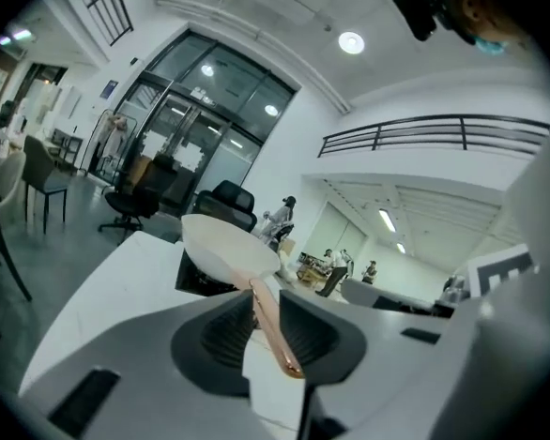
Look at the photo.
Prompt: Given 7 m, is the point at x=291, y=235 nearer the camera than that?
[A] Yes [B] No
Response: A

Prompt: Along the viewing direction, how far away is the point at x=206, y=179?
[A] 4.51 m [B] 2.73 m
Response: B

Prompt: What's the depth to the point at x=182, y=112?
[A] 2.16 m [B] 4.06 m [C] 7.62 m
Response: A

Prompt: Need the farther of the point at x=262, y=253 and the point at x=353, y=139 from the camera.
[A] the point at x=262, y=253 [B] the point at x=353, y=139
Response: B

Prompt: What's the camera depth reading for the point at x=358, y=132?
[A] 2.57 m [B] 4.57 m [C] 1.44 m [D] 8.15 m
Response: A

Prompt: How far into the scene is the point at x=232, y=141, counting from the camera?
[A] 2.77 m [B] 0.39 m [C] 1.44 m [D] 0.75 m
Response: A

